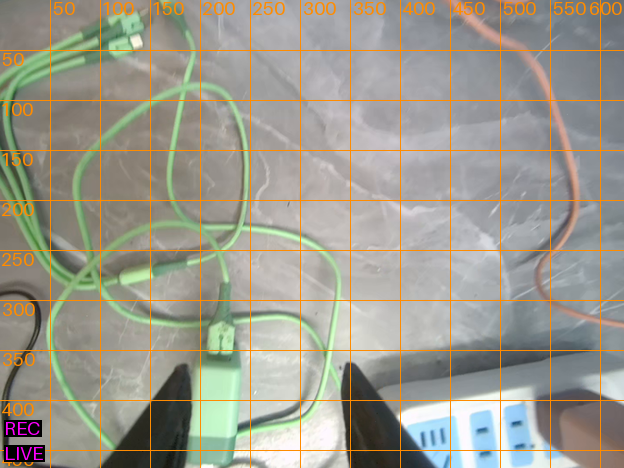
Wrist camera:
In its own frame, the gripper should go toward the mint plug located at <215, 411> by 2.8 cm to the left and 6.7 cm down.
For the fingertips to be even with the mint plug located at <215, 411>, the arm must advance 3.1 cm.
